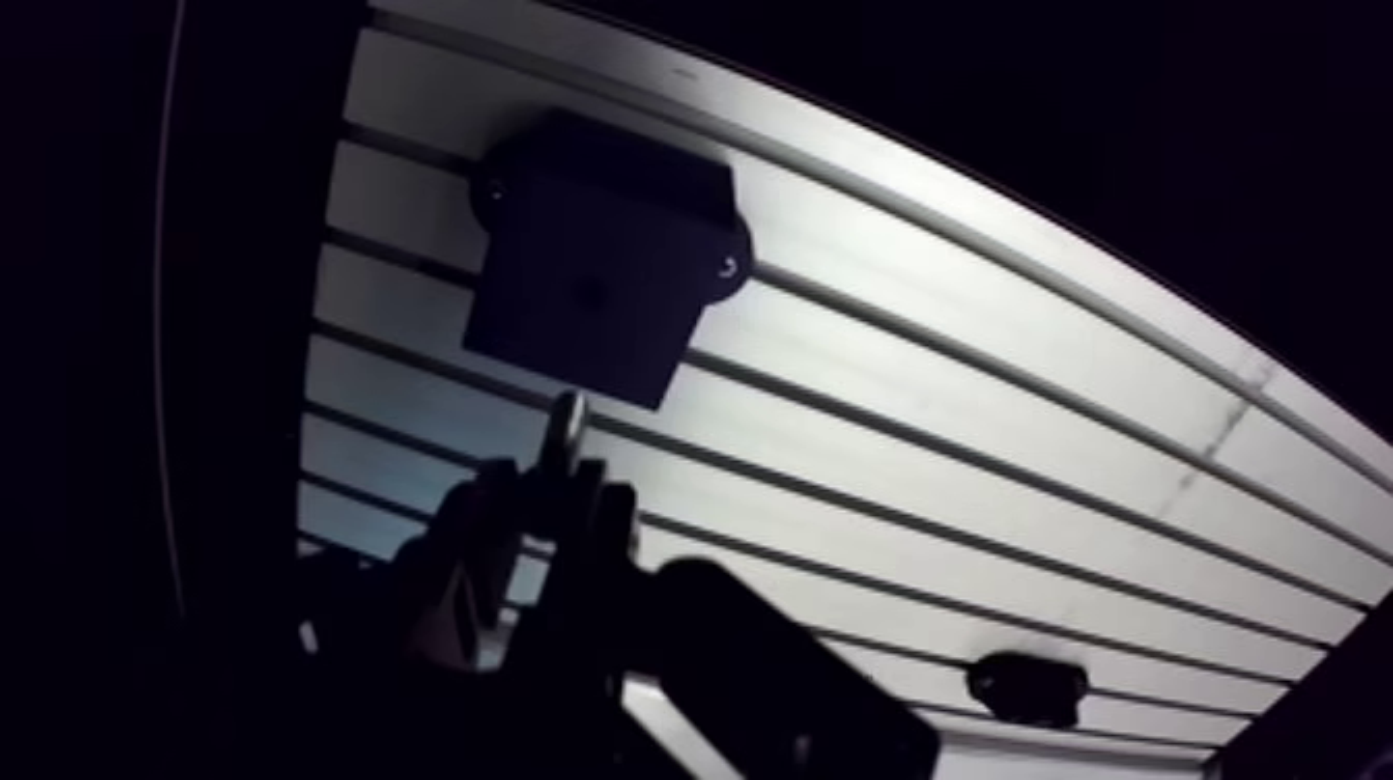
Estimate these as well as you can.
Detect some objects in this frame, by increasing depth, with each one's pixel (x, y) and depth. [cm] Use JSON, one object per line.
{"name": "small black plastic part", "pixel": [608, 249], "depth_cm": 25.1}
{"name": "small black plastic part", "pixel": [1014, 687], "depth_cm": 47.5}

